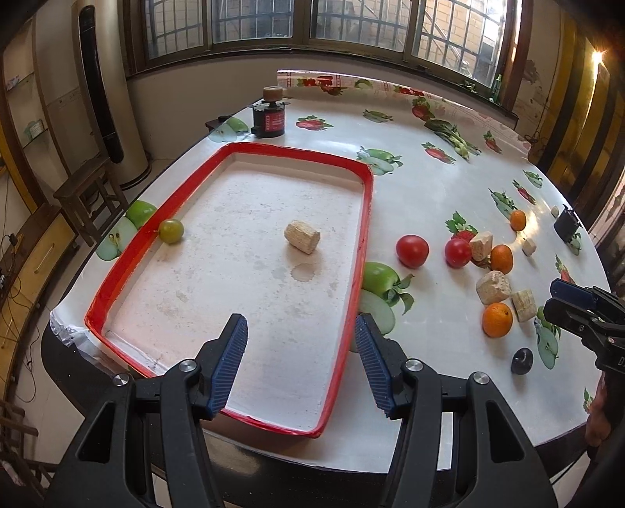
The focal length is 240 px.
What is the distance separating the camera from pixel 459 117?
0.52 metres

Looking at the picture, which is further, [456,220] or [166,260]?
[456,220]

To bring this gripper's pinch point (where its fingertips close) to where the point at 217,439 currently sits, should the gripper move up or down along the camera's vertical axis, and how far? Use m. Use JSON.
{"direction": "down", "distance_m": 0.080}

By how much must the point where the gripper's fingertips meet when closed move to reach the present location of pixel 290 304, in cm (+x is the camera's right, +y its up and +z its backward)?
(-0.8, -0.5, -6.3)

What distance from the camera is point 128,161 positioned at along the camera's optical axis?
1416 mm

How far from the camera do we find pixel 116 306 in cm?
17.4

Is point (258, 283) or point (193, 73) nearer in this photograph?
point (258, 283)

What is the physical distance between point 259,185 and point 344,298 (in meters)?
0.18

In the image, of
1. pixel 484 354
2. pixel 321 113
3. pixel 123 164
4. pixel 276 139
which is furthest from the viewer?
pixel 123 164

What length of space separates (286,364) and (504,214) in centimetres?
42.3

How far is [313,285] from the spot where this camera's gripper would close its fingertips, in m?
0.08

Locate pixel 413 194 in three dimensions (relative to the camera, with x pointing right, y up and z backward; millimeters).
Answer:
(160, 88, -306)

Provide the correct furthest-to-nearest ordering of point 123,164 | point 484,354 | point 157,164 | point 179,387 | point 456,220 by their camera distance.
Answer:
point 157,164
point 123,164
point 456,220
point 484,354
point 179,387

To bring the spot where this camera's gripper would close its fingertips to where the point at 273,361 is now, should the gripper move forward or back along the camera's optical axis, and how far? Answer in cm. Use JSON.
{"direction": "forward", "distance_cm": 3.3}

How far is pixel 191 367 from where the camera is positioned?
0.07 metres

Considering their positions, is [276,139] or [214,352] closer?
[214,352]

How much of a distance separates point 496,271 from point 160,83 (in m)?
2.06

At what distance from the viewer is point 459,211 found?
0.29m

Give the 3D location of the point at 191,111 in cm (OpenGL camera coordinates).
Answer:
(-79.2, 105.9, -140.1)

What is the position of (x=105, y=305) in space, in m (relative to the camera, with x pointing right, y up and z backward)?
(-0.174, -0.044, -0.160)

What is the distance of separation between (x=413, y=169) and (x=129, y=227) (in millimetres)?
418

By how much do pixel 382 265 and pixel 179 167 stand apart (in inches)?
11.47

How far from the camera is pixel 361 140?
40.2cm

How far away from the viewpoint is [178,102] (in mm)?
1336

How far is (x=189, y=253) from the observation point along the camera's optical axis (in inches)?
8.72

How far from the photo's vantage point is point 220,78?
1189mm

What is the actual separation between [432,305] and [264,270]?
16.1 centimetres
